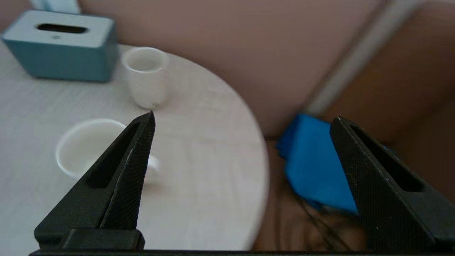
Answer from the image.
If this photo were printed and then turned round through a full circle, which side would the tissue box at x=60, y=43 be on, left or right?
left
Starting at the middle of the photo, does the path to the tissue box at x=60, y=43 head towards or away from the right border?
away from
